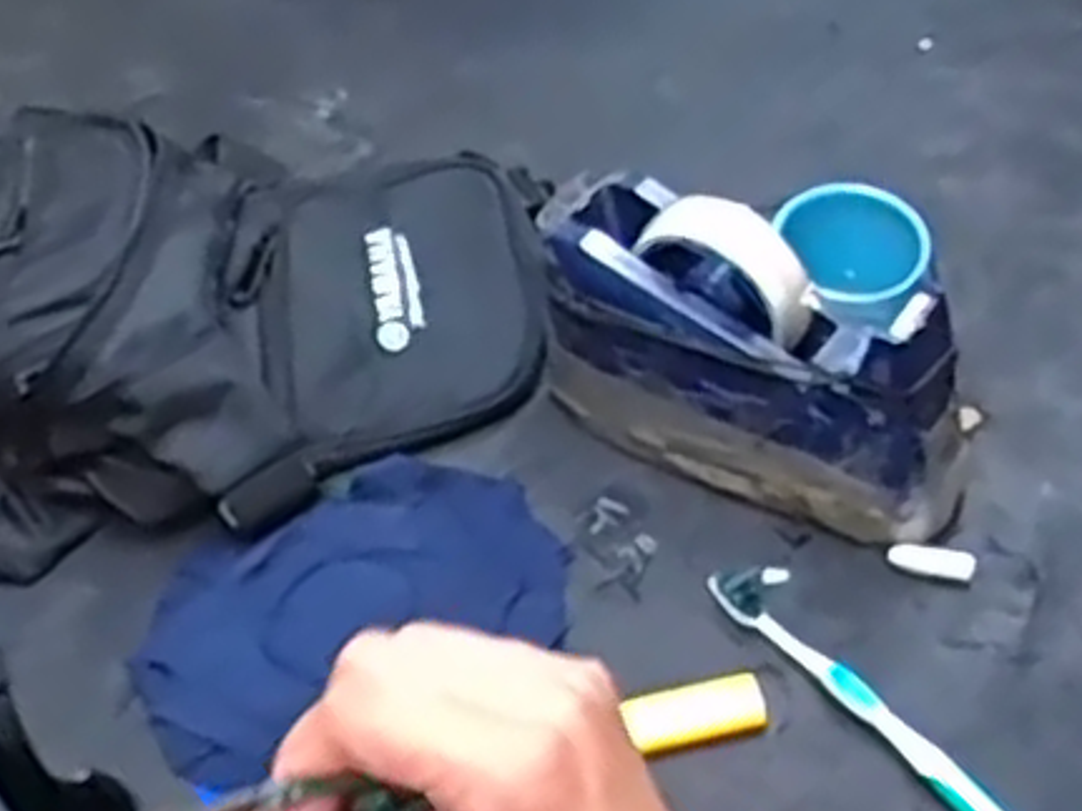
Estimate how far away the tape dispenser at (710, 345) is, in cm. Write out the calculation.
Endpoints: (550, 283), (964, 437)
Physical size ≈ 20.3 cm
Size in the image = sqrt((964 - 550)^2 + (437 - 283)^2) = 442 px
Focal length ≈ 1460 px
Distance = focal length * physical size / size in the image = 1460 * 20.3 / 442 = 67.1 cm
